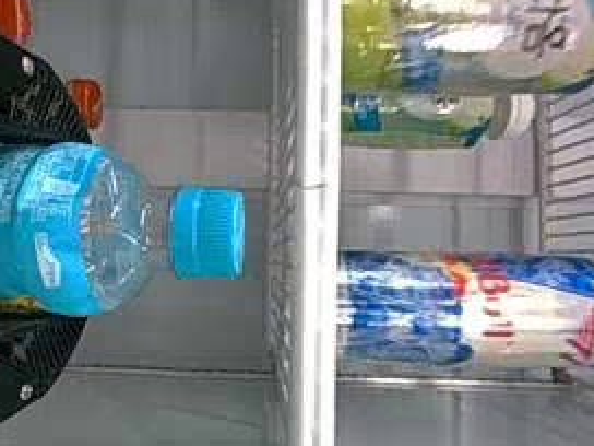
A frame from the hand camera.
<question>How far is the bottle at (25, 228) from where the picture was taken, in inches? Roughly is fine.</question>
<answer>5 inches</answer>
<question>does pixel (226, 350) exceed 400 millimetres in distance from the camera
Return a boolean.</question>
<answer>True</answer>
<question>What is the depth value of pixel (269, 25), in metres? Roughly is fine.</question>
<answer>0.53 metres</answer>
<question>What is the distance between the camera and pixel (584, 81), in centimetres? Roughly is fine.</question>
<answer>25 centimetres</answer>
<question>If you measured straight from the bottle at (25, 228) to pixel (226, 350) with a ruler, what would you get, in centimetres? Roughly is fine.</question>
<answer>38 centimetres</answer>
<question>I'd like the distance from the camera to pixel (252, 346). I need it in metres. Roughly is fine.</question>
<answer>0.49 metres</answer>
